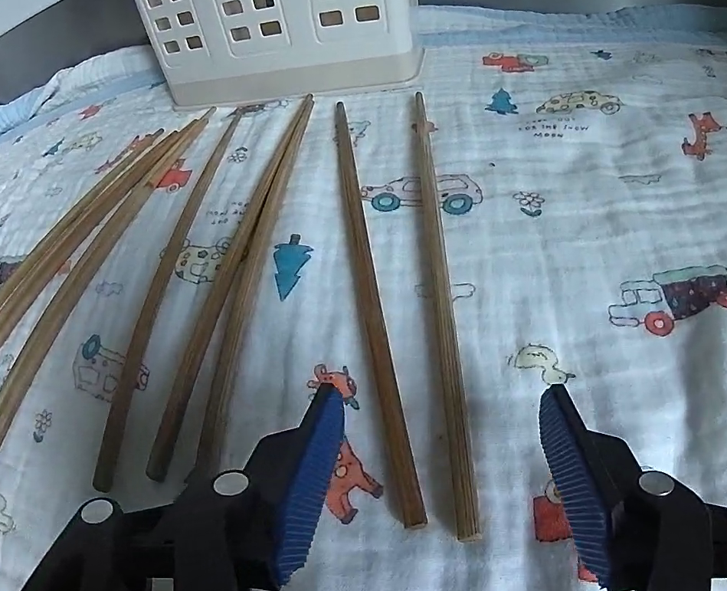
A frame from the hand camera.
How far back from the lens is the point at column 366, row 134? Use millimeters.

250 mm

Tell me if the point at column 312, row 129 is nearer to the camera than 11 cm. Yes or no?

No

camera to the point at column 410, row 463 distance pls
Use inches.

5.2 in

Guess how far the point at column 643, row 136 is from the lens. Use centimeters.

20.9 cm

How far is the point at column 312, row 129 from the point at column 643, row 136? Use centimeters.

18.6 cm

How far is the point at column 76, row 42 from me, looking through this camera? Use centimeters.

39.9 cm

